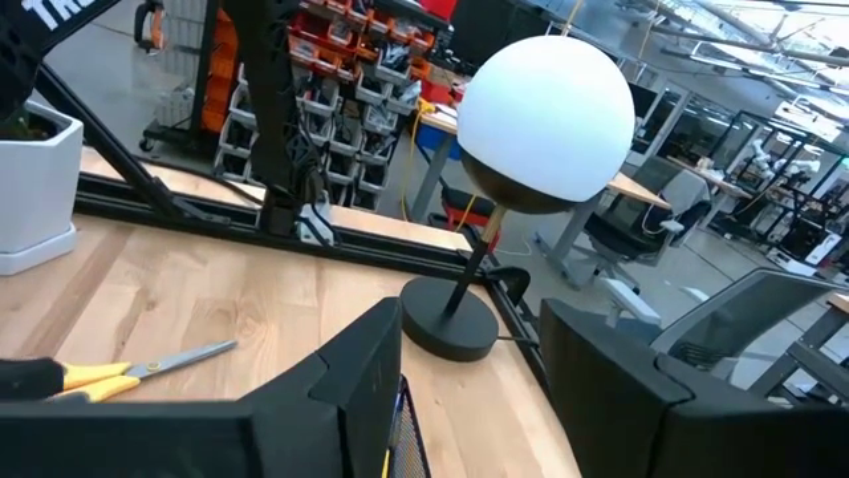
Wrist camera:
Given the gripper's current pointing direction, how far ahead of the fingertips is the yellow-handled scissors at (96, 383)? (Unit: cm) Number only. Answer: 19.3
What move in the plane at right angles to the fingers makes the tool tip face the yellow-handled scissors at (96, 383) head-on? (Unit: cm) Number only. Positive means left and down. Answer: 28.8, 18.0
